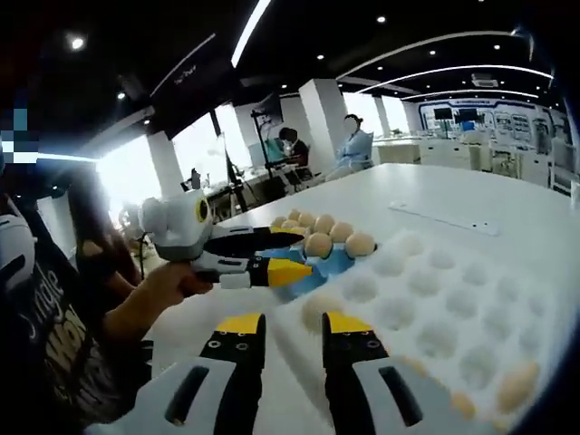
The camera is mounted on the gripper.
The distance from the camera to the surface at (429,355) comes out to 0.096 m.
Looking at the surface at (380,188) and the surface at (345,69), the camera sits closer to the surface at (380,188).
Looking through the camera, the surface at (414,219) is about 0.358 m away.
